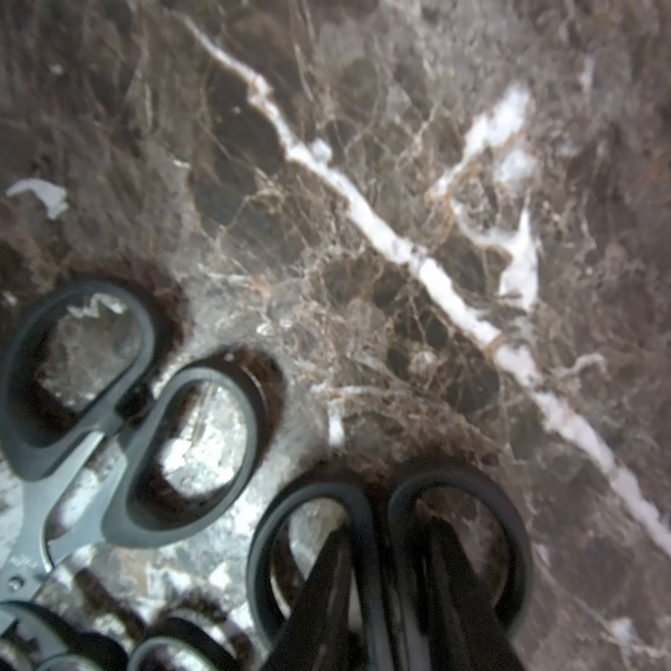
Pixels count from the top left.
L/R offset to the black-handled scissors at pixel (x=506, y=540): 3 cm to the right
